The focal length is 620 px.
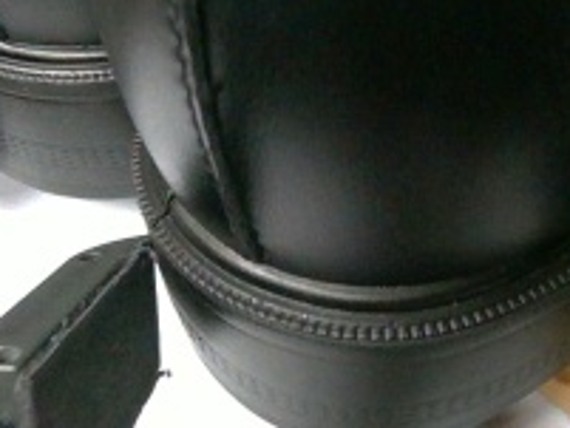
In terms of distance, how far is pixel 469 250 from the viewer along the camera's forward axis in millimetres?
79

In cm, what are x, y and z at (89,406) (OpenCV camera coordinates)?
(-2.3, 2.2, 7.3)

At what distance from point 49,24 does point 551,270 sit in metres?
0.112

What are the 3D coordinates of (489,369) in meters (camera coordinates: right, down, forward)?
(0.031, 0.023, 0.090)

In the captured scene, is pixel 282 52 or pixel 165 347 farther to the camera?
pixel 165 347

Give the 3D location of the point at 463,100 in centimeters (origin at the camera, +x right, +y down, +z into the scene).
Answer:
(1.9, -1.2, 6.3)

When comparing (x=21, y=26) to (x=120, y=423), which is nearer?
(x=120, y=423)

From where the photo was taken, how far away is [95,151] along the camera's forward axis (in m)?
0.153

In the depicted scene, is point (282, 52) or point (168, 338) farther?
point (168, 338)

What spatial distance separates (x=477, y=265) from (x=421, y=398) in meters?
0.024

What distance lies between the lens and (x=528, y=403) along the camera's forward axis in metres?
0.115

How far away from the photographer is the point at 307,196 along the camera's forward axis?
76mm

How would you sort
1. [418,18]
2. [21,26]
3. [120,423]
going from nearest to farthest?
[418,18] → [120,423] → [21,26]

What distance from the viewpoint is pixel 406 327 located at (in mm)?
83

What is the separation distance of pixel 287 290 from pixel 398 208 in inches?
0.92

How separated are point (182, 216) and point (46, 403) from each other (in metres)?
0.033

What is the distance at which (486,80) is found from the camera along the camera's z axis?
61 mm

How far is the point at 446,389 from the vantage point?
9.1 centimetres

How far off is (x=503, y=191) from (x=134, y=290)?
0.051 metres

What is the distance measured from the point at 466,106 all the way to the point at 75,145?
0.112 meters

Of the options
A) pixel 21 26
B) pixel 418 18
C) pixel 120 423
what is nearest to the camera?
pixel 418 18

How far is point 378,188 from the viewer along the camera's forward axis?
7.2cm

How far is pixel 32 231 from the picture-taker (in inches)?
6.46
